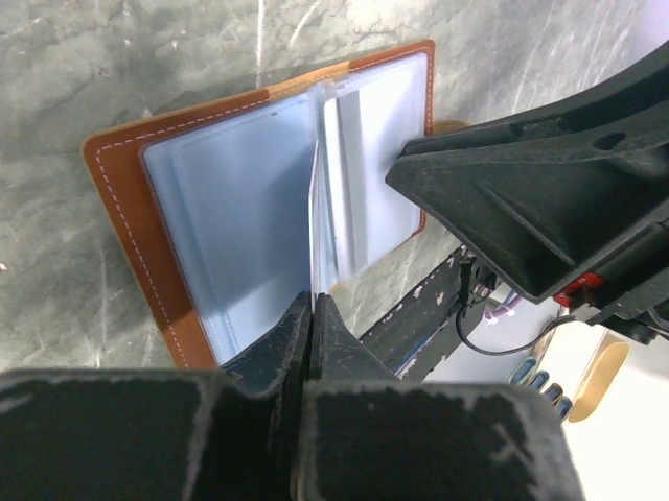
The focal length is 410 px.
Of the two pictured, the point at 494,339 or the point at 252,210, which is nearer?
the point at 252,210

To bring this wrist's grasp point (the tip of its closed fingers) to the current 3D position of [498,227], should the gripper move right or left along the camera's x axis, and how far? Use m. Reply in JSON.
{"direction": "right", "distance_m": 0.064}

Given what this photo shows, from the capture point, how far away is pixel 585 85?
1.227 feet

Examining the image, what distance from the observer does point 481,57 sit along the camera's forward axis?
228 mm

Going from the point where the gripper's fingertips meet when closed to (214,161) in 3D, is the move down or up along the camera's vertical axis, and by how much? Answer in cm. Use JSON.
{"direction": "up", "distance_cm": 4.7}

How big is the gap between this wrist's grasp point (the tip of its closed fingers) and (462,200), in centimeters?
6.5

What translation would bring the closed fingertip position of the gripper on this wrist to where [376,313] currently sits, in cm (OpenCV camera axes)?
(2.6, 1.9, 10.5)

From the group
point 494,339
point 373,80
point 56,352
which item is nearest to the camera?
point 56,352

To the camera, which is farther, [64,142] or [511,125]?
[511,125]

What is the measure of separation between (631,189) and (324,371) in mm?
122

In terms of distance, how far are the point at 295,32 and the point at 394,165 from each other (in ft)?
0.206

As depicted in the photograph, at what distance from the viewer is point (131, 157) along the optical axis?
0.112 metres

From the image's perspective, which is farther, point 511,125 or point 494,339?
point 494,339

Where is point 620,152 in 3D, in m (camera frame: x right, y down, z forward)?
(0.085, -0.030, 0.120)

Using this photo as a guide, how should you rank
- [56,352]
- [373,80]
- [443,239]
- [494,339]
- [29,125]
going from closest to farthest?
[29,125]
[56,352]
[373,80]
[443,239]
[494,339]

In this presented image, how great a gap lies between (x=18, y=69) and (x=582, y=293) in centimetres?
18.9

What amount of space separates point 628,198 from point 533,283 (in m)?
0.045

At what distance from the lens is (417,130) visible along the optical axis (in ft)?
0.646

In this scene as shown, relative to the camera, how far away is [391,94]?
0.571 ft

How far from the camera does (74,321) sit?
0.122 meters

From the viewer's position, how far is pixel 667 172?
121mm

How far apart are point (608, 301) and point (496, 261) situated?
4.3 cm

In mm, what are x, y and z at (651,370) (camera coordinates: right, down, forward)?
(626, 230, 796)

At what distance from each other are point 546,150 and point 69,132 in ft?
0.466

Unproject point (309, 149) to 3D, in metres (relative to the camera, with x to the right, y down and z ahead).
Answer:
(-0.009, -0.038, 0.151)

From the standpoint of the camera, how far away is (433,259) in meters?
0.283

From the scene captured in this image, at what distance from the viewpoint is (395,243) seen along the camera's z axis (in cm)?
22.4
